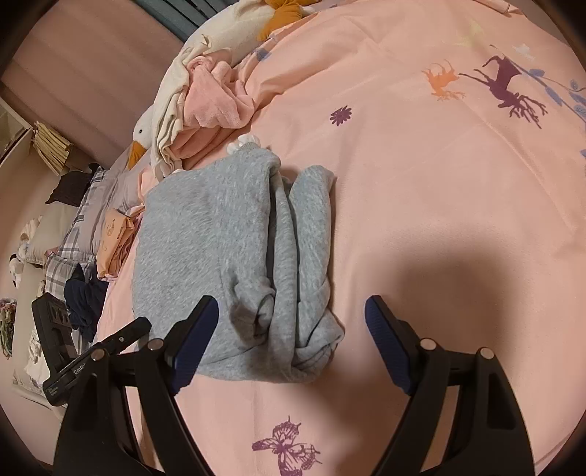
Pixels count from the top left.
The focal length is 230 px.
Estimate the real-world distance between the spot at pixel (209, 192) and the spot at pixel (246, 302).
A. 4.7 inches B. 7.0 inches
A
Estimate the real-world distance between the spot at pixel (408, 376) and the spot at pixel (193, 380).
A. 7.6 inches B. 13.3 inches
A
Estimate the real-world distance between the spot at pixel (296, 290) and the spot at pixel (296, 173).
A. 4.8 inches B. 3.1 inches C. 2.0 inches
A
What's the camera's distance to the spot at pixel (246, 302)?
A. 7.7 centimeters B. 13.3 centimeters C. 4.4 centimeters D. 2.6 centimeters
B
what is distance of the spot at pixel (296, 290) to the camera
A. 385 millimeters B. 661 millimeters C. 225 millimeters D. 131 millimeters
D
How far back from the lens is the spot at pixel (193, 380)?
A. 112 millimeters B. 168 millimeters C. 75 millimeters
B
